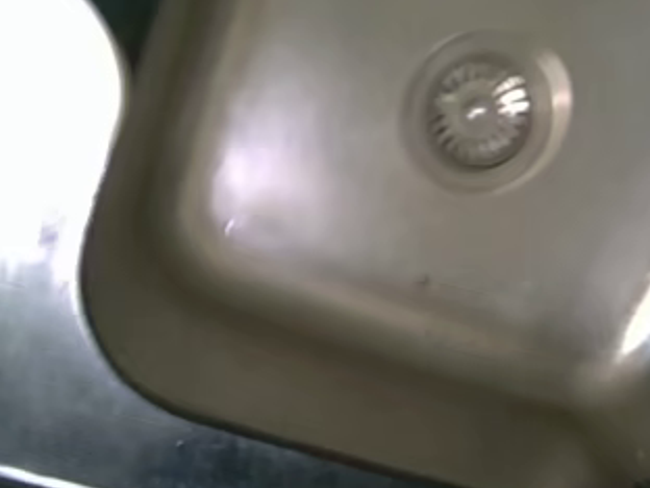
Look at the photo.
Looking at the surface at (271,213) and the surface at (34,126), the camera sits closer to the surface at (34,126).
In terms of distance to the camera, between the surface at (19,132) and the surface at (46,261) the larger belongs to the surface at (46,261).
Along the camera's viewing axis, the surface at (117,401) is 0.304 meters out.
